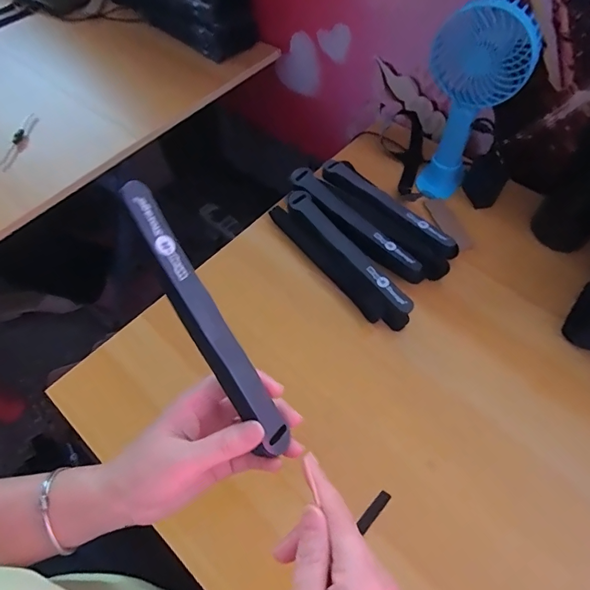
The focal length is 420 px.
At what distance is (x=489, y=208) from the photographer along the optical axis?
0.575 m

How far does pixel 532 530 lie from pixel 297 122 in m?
0.844

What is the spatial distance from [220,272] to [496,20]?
0.408 metres

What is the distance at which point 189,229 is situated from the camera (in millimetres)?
1206

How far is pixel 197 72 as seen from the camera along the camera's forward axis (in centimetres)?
76.7

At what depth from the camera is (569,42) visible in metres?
0.477

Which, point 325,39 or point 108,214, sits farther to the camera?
point 108,214

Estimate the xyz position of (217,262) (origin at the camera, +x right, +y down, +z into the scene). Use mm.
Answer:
(-97, -41, 528)

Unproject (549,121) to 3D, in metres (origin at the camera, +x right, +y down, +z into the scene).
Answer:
(0.325, -0.221, 0.535)

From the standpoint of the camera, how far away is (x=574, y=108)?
51.5 cm

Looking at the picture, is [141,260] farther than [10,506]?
Yes

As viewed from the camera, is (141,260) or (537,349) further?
(141,260)

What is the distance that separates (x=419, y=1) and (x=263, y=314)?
467 millimetres

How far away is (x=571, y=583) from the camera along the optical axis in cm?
35.9

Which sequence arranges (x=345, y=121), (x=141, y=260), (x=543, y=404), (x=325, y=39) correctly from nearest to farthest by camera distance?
(x=543, y=404) → (x=325, y=39) → (x=345, y=121) → (x=141, y=260)

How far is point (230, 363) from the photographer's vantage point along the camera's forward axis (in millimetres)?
294

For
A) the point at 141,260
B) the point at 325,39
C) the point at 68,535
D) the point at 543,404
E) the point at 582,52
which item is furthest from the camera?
the point at 141,260

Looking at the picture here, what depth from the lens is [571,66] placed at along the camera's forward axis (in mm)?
483

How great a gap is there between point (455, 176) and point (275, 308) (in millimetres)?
314

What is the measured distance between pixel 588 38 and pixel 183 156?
0.770m

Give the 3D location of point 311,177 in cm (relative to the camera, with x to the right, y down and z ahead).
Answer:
(2.1, -15.3, 54.3)

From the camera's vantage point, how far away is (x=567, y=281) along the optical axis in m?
0.507

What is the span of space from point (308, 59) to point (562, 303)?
1.939 ft
